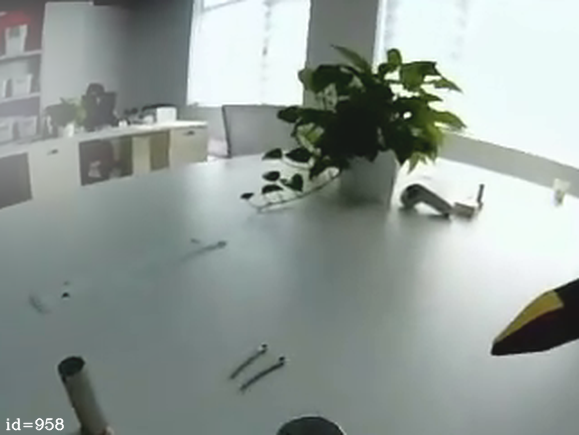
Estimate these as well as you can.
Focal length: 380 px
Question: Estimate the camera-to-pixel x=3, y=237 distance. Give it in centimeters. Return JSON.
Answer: {"result_cm": 57}

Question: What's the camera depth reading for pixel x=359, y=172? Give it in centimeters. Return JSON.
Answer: {"result_cm": 83}

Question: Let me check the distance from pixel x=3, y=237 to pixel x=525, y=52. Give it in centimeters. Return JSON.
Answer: {"result_cm": 260}

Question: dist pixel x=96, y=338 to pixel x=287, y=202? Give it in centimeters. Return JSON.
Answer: {"result_cm": 54}

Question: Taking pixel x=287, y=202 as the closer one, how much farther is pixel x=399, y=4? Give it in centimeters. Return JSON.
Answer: {"result_cm": 157}

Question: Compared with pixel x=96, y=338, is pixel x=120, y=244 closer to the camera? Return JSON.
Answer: {"result": false}

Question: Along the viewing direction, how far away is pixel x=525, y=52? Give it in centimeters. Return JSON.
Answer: {"result_cm": 190}

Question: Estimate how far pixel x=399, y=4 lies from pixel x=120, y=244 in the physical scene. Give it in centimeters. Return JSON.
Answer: {"result_cm": 262}

